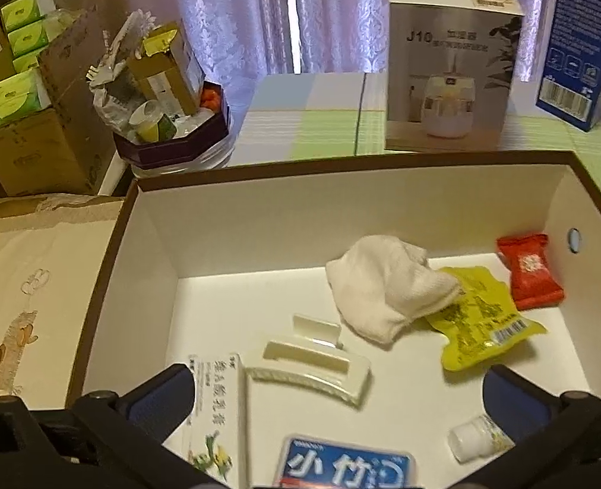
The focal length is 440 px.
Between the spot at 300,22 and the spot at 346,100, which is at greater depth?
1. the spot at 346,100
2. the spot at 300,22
2
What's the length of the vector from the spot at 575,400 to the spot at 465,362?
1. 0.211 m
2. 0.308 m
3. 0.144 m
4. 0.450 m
1
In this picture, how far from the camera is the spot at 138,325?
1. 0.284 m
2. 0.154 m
1
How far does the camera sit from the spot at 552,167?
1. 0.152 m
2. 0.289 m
2
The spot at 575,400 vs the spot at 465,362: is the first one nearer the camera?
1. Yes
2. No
1
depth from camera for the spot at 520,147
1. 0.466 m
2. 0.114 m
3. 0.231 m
1
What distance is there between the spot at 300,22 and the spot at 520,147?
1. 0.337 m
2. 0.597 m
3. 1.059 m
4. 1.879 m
3
